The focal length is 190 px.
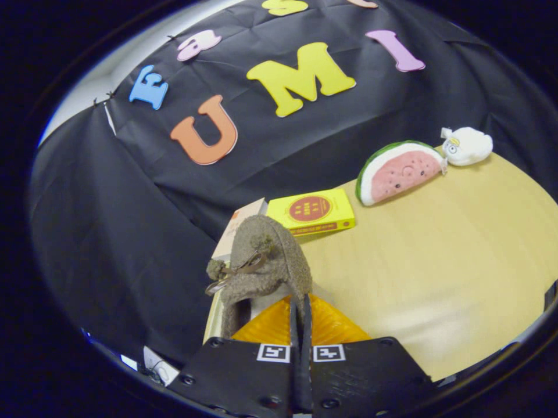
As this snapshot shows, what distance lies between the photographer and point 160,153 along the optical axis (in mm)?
839

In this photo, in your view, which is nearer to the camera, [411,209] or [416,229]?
[416,229]

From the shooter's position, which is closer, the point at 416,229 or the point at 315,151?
the point at 416,229

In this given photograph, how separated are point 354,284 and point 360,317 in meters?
0.095

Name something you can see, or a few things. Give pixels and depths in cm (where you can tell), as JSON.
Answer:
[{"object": "wooden table", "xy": [454, 261], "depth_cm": 23.9}, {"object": "small white plush toy", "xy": [467, 146]}, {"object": "watermelon-slice plush", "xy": [399, 170], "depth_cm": 44.4}, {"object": "yellow book", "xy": [314, 211], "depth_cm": 55.5}, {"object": "fuzzy brown shoe", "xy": [265, 261]}]

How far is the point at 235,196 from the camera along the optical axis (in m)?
0.945

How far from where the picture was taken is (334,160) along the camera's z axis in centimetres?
76.8

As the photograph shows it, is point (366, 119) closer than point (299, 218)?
No

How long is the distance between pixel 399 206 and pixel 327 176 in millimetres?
408

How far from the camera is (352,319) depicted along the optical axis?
286 mm

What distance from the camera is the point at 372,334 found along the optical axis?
9.14 inches

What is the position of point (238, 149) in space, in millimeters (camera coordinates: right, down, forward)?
(-190, -306, 798)

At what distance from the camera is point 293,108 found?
0.657 m

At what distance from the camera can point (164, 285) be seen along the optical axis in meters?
0.809

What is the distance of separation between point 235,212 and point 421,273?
73.1 centimetres

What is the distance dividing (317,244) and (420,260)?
0.980 ft

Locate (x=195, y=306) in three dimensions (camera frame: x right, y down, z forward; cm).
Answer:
(-54.0, 66.0, 90.1)

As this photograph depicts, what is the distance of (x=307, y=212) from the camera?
1.832 ft
